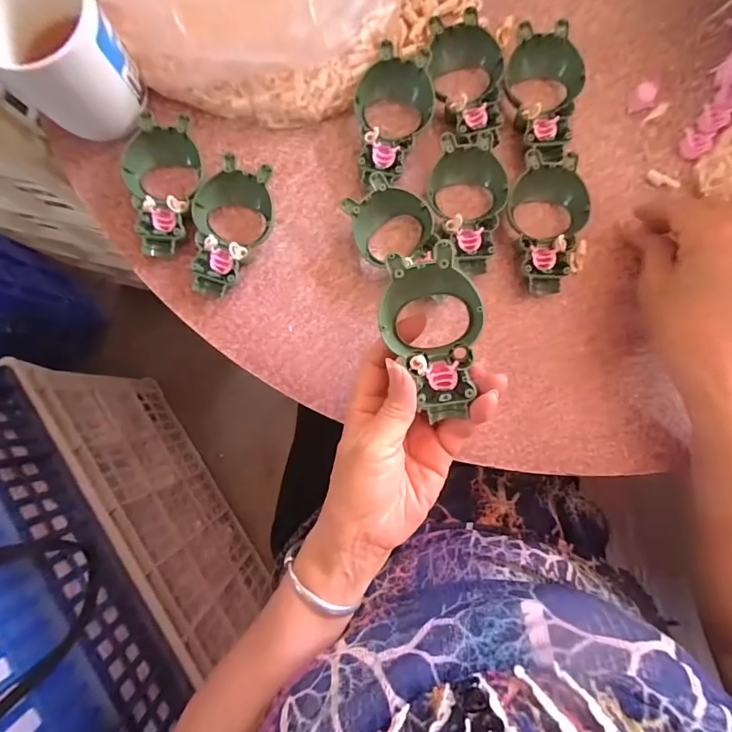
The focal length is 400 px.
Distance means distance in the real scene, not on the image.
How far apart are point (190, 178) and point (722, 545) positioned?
0.47 meters

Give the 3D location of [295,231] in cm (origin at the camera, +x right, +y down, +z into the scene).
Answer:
(-5.6, -10.8, 32.3)

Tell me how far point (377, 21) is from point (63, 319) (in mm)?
1069

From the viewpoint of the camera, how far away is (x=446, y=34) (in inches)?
12.17

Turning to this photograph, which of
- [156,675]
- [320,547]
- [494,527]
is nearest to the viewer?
[320,547]

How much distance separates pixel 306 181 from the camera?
0.33m

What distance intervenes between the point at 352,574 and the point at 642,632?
0.542 feet

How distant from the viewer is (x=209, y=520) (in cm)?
93.6

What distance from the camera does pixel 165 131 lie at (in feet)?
1.01

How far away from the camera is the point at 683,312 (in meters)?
0.26

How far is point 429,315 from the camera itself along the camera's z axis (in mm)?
319

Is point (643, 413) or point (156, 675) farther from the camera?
point (156, 675)

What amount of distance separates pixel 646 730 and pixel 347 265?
303mm

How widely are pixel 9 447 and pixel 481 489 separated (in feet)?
2.07

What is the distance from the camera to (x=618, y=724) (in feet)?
0.53

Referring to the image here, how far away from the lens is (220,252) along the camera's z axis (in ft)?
1.01

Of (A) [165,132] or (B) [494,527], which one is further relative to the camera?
(B) [494,527]

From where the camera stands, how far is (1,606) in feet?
1.49

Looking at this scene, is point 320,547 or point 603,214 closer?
point 320,547

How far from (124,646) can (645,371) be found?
2.344 feet

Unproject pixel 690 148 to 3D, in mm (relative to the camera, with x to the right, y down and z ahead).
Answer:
(260, -174, 324)

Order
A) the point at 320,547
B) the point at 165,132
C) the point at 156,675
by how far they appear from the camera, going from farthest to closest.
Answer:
1. the point at 156,675
2. the point at 165,132
3. the point at 320,547

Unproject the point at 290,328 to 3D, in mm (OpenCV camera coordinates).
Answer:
(-59, -29, 317)
